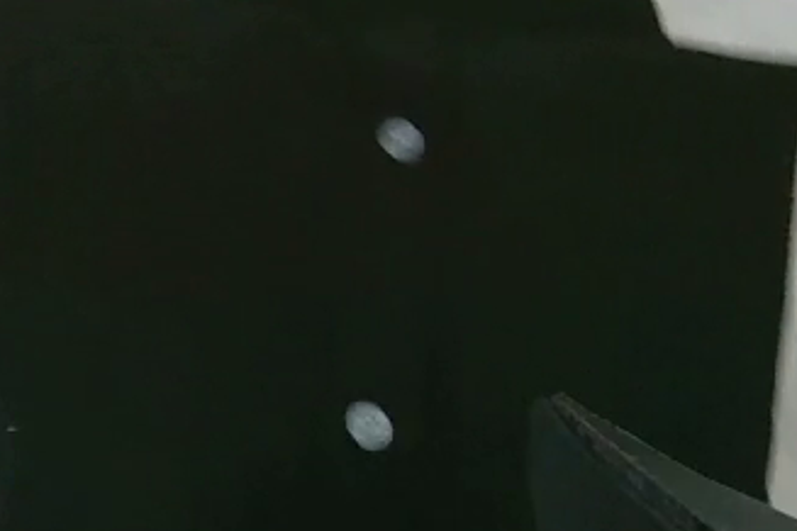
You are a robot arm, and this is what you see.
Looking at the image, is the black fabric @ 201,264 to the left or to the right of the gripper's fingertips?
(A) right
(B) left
B
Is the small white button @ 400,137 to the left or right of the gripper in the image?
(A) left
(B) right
B
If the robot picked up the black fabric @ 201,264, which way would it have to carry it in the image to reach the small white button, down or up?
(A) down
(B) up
B
